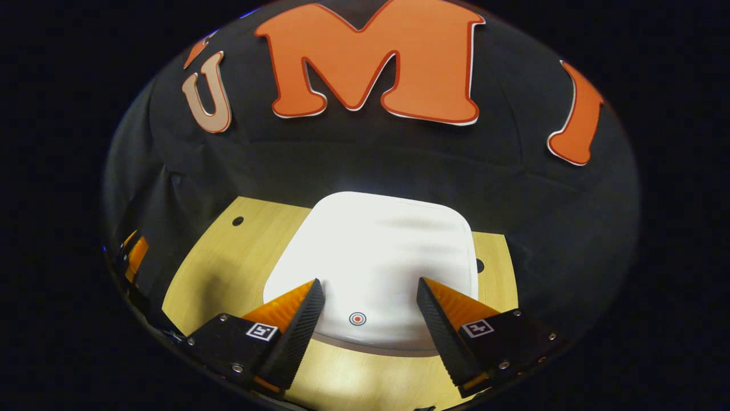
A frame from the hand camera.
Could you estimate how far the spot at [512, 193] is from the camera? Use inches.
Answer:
12.3
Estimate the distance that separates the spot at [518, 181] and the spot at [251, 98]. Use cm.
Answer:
57.1
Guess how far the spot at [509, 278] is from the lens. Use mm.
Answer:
376
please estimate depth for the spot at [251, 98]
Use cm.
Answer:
24.1
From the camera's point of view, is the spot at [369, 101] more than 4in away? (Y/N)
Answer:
Y
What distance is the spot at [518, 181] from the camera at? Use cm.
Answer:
27.7
